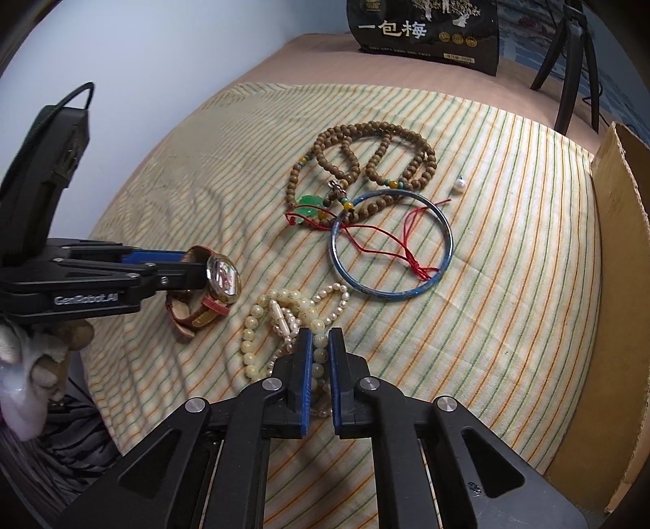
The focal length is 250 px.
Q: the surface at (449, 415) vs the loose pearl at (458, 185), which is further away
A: The loose pearl at (458, 185) is more distant.
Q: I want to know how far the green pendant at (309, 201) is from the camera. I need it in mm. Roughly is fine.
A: 166 millimetres or so.
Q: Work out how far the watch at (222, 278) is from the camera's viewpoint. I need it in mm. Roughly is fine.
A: Estimated at 145 millimetres.
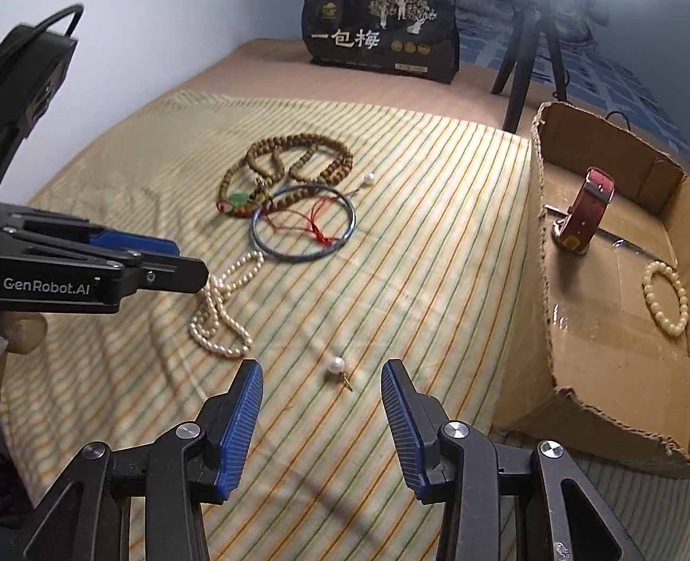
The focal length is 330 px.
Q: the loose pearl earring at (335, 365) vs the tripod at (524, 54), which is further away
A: The tripod is more distant.
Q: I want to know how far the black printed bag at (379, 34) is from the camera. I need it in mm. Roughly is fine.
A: 371 millimetres or so.
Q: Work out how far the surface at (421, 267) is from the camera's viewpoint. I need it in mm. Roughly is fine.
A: Estimated at 193 millimetres.
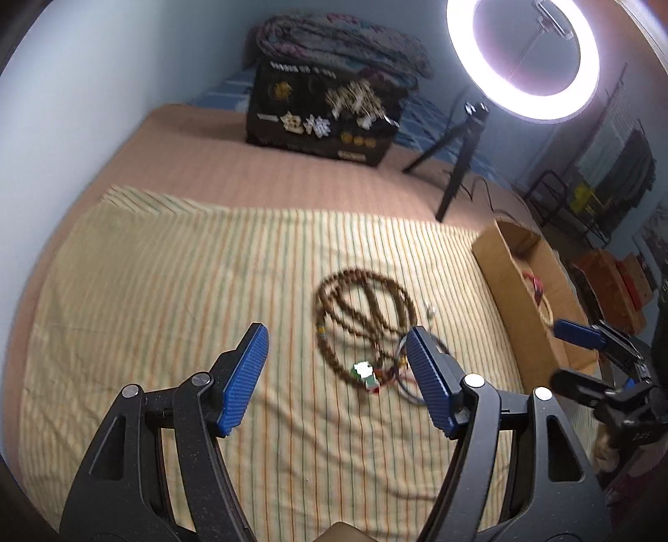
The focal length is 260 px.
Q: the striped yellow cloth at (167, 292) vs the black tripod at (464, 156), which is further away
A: The black tripod is more distant.
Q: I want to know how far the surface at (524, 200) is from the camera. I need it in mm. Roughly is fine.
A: 1626 millimetres or so.
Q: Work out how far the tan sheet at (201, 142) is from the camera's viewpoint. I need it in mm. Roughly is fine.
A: Estimated at 333 millimetres.
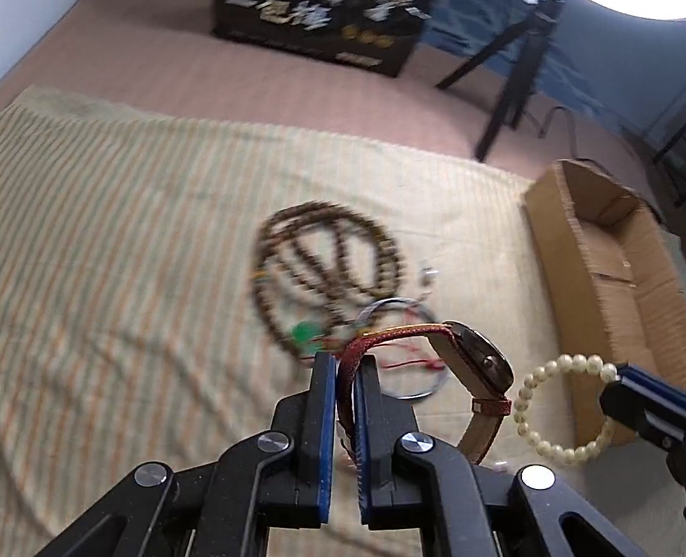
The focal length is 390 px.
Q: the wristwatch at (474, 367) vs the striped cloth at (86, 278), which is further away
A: The striped cloth is more distant.
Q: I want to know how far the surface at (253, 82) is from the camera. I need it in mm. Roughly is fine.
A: 346 millimetres or so.
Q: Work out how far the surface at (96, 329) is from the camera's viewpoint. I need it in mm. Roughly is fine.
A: Estimated at 198 millimetres.
